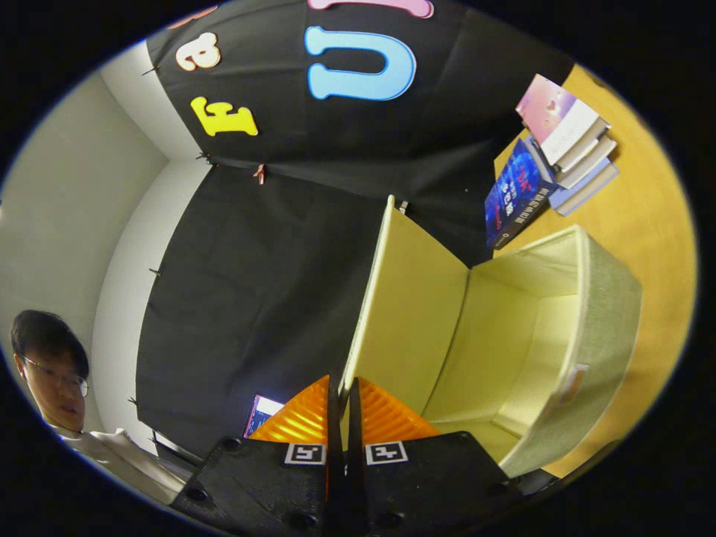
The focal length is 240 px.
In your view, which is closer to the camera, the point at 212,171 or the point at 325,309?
the point at 325,309

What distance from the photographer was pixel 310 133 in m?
0.805

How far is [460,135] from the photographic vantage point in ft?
2.147

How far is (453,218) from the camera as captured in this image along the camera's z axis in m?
0.998

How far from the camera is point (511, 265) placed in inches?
9.24

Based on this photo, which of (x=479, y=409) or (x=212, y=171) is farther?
(x=212, y=171)

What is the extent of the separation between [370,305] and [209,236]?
1.212 m

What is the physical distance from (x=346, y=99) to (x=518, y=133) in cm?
56.2

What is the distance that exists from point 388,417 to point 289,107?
0.955 m

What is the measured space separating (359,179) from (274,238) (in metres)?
0.484

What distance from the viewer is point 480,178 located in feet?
2.758

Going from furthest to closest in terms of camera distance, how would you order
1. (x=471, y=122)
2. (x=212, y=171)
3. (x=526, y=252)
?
(x=212, y=171)
(x=471, y=122)
(x=526, y=252)

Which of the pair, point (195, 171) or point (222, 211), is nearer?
point (222, 211)

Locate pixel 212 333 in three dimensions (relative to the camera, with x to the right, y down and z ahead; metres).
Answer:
(-0.662, 0.332, 0.936)

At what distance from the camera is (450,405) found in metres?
0.247

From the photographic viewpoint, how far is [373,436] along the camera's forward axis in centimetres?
7.2

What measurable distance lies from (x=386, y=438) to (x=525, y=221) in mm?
517

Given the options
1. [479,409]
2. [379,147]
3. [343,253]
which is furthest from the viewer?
[343,253]

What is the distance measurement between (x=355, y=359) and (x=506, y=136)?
0.859 m

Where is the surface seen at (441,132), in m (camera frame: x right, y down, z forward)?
(0.287, -0.527, 0.669)

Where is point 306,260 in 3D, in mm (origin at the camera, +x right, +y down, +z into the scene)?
(-217, -39, 1009)

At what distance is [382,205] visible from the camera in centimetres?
105.9

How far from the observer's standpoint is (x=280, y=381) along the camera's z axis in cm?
88.8
